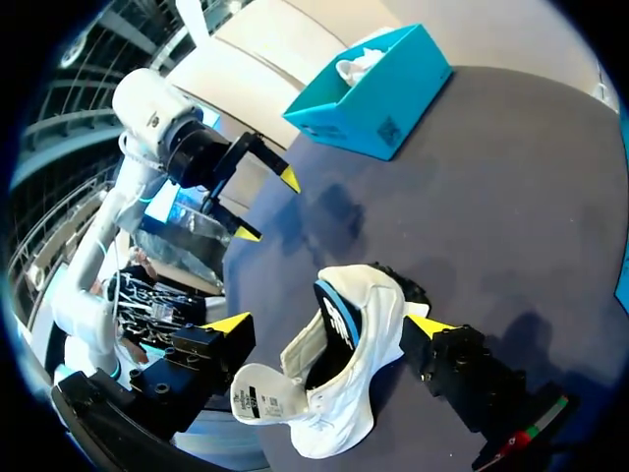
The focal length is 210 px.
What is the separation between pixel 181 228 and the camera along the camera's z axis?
186.1 cm

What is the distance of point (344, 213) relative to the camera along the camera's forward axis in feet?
1.239

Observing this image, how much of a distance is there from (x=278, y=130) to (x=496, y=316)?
77.67 inches

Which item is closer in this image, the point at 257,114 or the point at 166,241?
the point at 257,114

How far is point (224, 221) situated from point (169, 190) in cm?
169.1

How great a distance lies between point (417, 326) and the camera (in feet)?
0.289

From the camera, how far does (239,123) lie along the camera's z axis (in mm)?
1453

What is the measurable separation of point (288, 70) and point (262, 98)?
0.426 metres

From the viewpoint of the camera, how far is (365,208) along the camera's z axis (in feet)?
1.129

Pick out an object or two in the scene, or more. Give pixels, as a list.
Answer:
- sneaker (329, 379)

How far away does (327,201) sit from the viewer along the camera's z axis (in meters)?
0.432

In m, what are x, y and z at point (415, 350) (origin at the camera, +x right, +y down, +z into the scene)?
(0.042, 0.053, 0.085)

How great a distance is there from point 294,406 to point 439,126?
1.487 ft

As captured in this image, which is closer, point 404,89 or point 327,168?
point 404,89

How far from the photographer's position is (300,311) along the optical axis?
1.206 feet

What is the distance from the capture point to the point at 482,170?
0.208 meters

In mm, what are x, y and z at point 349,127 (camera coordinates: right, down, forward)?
(35, -190, 306)

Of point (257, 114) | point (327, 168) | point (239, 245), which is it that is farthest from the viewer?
point (257, 114)
